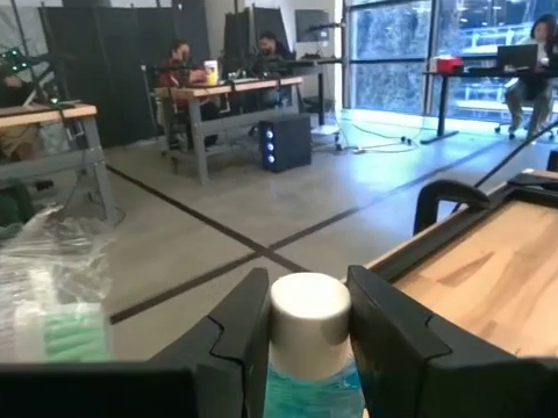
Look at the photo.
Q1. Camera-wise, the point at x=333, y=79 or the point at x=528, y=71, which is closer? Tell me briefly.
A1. The point at x=528, y=71.

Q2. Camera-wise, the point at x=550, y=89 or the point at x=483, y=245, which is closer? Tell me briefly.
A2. The point at x=483, y=245.

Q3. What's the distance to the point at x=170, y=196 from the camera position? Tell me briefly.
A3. Estimated at 3.30 metres.

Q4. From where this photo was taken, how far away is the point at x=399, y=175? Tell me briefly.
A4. Close to 3.35 metres.

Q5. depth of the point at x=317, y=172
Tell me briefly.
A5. The camera is 3.62 metres from the point at x=317, y=172.

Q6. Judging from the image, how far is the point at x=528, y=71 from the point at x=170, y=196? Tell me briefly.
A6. Roughly 3.29 metres in a straight line.

